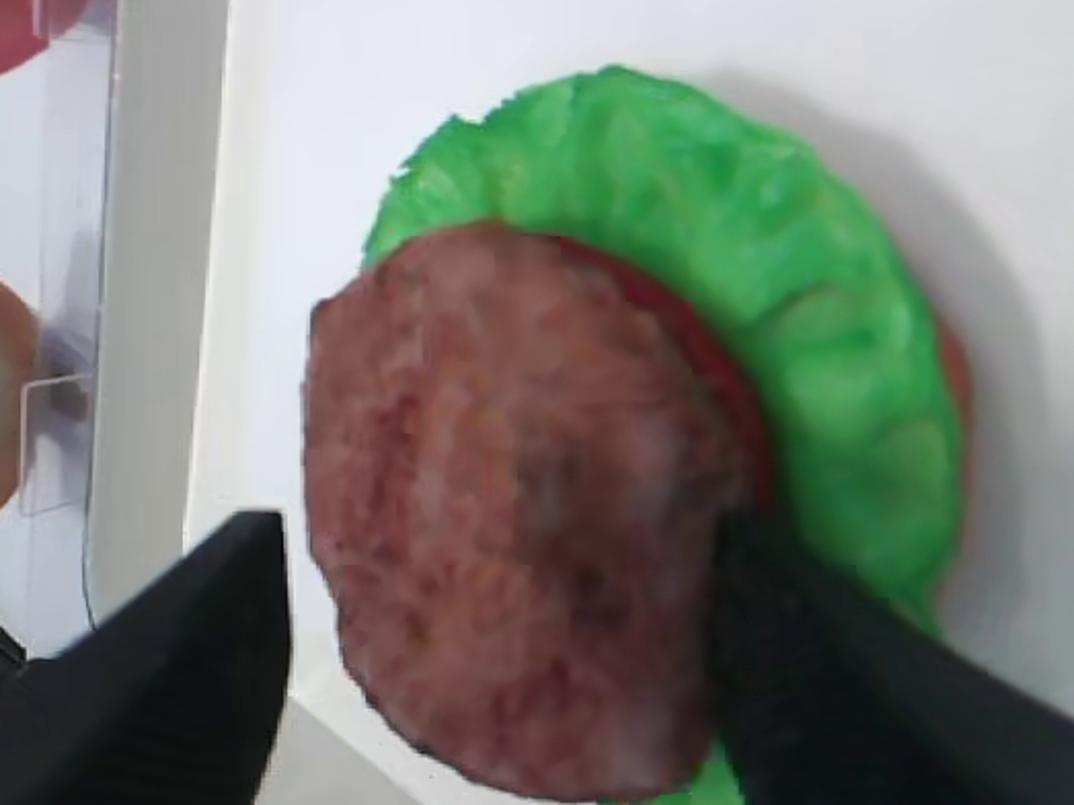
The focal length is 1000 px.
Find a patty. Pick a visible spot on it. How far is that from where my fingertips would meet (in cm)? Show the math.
Where the fingertips would meet: at (497, 573), depth ≈ 12.2 cm
Patty: at (524, 471), depth ≈ 13.0 cm
Ahead = object depth - fingertip depth = 13.0 - 12.2 = 0.8 cm
Right of the fingertips ≈ 0.4 cm
Down from the fingertips ≈ -1.2 cm
Distance = √(ahead² + right² + down²) = √(0.8² + 0.4² + (-1.2)²) = 1.5 cm
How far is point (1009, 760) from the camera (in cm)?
6.7
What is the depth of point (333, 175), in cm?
22.9
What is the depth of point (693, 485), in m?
0.128
